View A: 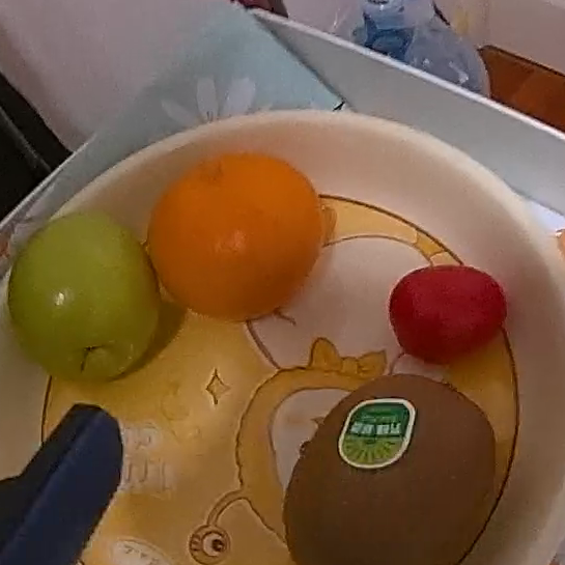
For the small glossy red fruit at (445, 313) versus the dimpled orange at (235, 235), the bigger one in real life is the dimpled orange.
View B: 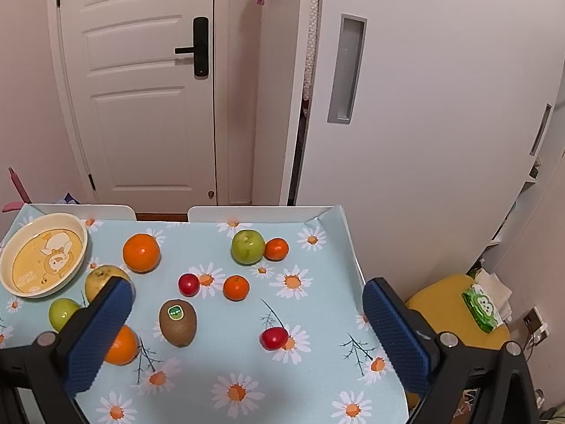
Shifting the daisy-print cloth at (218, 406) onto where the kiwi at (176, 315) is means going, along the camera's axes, 5.4 cm to the left, 9.7 cm up and 5.9 cm forward.
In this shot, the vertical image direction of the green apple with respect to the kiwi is up.
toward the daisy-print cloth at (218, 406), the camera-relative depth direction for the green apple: closer
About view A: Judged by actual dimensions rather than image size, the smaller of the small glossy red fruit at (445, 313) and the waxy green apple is the small glossy red fruit.
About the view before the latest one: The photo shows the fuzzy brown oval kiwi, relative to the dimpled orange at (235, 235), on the right.
